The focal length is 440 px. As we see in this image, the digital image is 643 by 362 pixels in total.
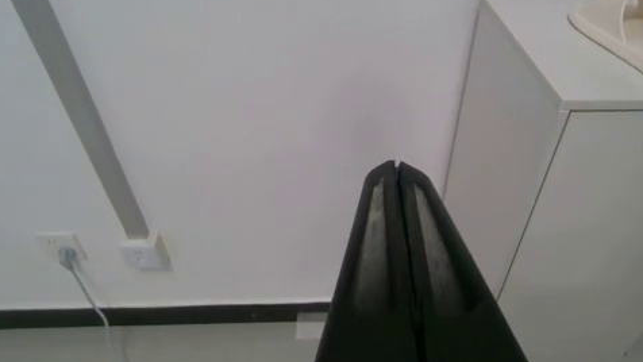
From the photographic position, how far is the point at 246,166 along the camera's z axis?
85.5 cm

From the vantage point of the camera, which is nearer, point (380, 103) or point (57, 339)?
point (380, 103)

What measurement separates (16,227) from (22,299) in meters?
0.28

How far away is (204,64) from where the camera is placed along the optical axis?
2.369 feet

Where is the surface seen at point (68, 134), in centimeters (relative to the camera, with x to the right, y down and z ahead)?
(-44.0, -8.1, 81.3)

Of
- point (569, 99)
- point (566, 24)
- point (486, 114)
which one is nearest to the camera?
point (569, 99)

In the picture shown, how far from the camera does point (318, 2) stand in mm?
656

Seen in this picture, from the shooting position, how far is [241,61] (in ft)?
2.36

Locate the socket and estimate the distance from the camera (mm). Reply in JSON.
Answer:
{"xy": [61, 247], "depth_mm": 1012}

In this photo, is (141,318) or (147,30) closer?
(147,30)

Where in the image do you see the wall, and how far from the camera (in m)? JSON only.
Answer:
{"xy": [268, 108], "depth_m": 0.772}

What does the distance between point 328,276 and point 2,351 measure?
0.86 m

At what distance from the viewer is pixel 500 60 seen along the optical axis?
0.56m

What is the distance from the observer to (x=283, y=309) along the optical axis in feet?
3.79

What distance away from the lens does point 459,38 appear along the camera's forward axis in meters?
0.68

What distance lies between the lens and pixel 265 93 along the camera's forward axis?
753 mm

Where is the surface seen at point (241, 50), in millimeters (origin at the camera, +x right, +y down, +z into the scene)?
(-123, -202, 707)

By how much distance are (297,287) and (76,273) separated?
1.693 ft

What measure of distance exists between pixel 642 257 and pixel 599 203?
153mm
